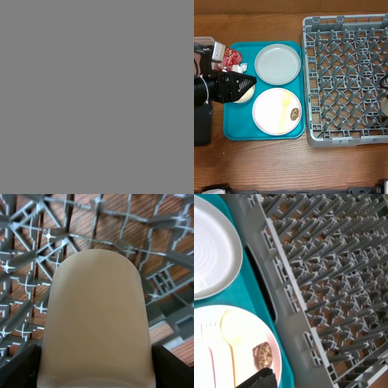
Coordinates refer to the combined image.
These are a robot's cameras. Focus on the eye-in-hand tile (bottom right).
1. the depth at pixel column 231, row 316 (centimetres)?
about 41.4 centimetres
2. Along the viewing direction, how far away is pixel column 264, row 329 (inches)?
about 17.0 inches
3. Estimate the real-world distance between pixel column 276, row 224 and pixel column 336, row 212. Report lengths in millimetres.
about 196 millimetres
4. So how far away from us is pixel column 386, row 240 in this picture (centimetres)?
about 69.8 centimetres
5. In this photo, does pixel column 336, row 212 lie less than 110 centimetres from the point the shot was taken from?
yep
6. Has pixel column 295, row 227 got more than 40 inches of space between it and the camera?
nope
